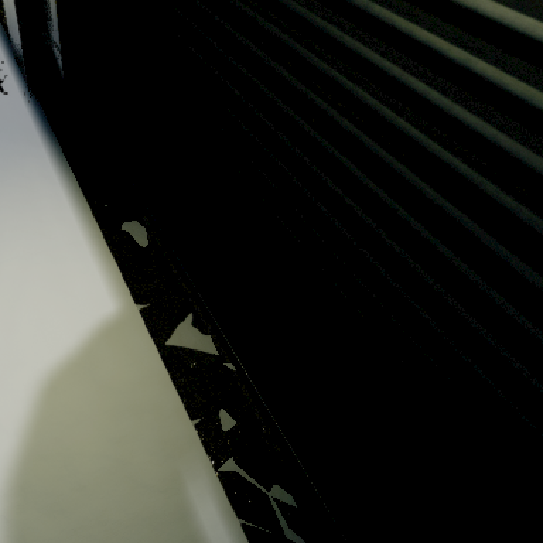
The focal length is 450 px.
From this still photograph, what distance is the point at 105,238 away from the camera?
12.8 ft

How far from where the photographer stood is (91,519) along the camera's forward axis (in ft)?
8.23

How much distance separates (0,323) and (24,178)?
5.23ft

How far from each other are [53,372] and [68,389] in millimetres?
167

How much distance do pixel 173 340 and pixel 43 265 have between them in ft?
3.95

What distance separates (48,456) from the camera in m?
2.63

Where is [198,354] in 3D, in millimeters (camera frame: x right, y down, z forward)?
(-566, 593, 3432)

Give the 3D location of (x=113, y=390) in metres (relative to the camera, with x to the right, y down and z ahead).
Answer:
(-1.05, 0.76, 2.96)

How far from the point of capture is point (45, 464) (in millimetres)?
2607

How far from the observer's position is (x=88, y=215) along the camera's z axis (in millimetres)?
3841

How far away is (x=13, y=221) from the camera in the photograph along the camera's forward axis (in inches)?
142

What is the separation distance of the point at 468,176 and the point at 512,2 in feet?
1.55

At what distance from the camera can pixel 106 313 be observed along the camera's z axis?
10.8ft

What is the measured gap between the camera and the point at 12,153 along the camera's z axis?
163 inches

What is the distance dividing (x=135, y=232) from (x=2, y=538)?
2.41 meters

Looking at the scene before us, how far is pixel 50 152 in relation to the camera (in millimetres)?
4262

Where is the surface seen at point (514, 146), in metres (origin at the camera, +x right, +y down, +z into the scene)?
(0.64, -0.35, 1.29)

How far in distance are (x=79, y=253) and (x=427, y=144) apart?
2.95 meters
